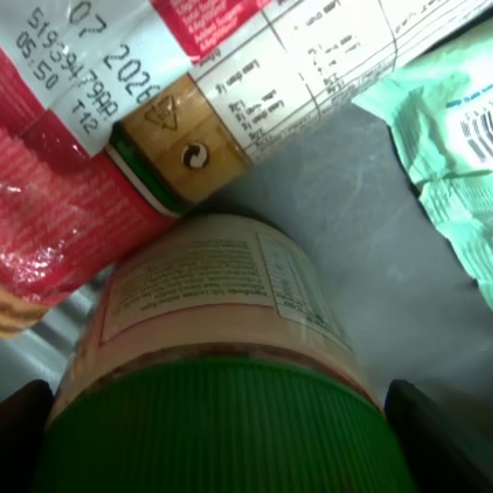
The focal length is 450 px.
From this vantage point, how far off is the green-lidded jar at <215, 401>, in centimeters?
about 6.5 cm
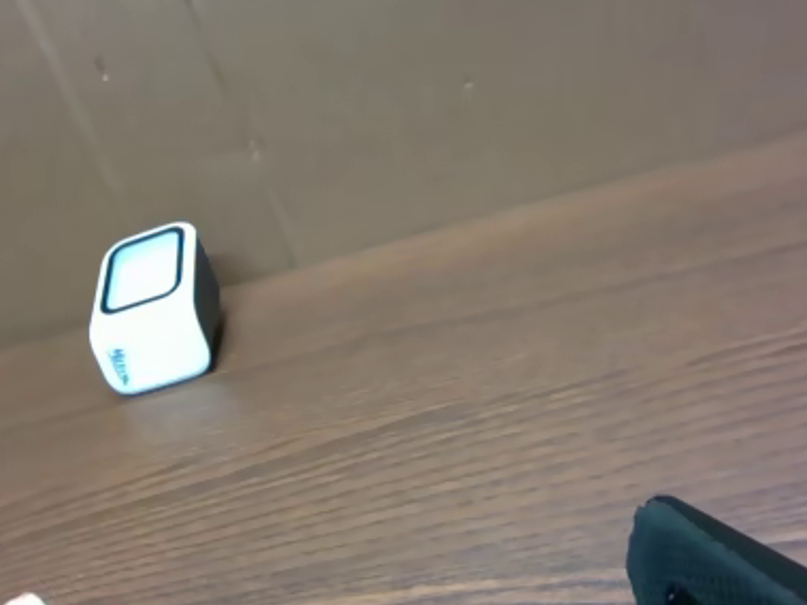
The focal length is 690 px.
From this vantage point, how far off is the boxy white scanner at <154, 312>, in centimeters?
about 52.4 cm
